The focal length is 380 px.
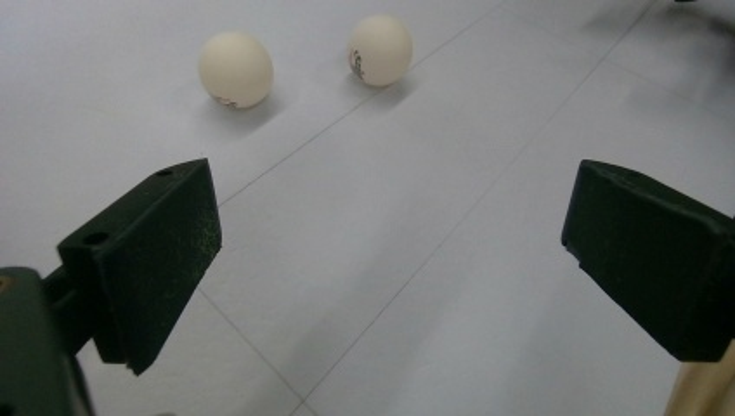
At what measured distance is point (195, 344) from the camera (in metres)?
0.146

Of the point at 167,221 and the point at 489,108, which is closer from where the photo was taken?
the point at 167,221

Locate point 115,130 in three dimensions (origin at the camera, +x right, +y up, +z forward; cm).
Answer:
(-13.7, 4.2, 20.3)

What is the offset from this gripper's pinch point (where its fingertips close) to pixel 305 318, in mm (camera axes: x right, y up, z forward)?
(-30, -50, 48)

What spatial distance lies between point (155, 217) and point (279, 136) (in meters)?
0.147

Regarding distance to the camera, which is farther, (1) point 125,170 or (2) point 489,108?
(2) point 489,108

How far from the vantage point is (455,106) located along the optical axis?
23.8 cm

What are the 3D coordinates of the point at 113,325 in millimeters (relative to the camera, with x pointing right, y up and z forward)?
(-42, -19, 61)

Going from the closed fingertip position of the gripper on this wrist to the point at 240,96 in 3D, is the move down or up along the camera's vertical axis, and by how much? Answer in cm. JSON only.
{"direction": "up", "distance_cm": 5.5}

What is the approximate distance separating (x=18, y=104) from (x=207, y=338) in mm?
181

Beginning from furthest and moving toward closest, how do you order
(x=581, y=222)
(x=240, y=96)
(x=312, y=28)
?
(x=312, y=28), (x=240, y=96), (x=581, y=222)

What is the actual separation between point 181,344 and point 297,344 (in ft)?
0.147

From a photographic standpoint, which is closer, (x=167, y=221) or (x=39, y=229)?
(x=167, y=221)

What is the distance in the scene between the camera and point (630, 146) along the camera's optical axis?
23.2 cm

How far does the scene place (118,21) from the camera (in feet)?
0.842

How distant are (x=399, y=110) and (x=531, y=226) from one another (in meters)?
0.102

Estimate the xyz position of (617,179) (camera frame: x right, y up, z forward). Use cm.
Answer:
(5.3, 0.6, 7.9)

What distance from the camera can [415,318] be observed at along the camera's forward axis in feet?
0.525

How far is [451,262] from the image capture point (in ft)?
0.579

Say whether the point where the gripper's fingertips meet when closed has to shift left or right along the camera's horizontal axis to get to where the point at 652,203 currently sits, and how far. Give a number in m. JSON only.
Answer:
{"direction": "right", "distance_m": 0.049}

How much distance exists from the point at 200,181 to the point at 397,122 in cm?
15.9

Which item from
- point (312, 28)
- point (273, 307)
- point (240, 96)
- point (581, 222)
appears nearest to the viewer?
point (581, 222)

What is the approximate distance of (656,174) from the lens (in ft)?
0.724

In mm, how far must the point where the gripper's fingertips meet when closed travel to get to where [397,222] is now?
80

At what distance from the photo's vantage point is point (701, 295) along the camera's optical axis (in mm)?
62

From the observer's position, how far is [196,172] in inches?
3.26

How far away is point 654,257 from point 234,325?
0.458 ft
